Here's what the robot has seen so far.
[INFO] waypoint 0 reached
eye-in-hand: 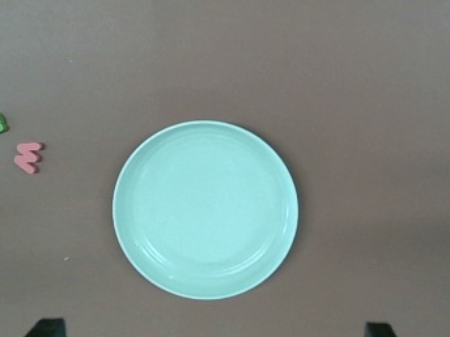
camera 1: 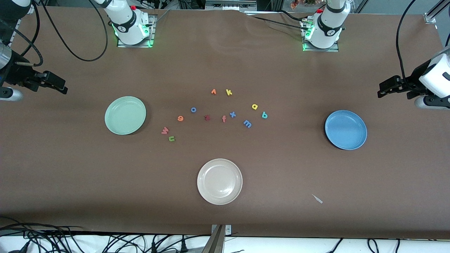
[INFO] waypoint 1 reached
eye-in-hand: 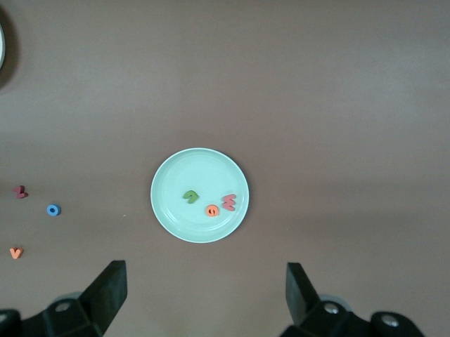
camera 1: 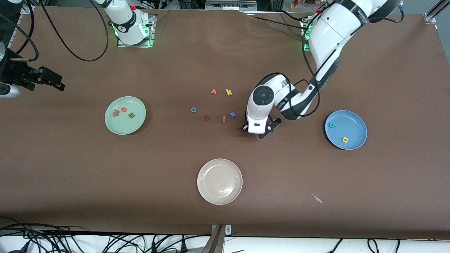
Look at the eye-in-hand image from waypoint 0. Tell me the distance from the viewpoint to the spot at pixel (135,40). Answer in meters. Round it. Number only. 0.54
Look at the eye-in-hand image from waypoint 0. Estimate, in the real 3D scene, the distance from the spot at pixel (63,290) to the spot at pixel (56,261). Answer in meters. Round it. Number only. 0.04
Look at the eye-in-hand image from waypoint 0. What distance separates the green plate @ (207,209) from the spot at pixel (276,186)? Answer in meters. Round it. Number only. 0.08
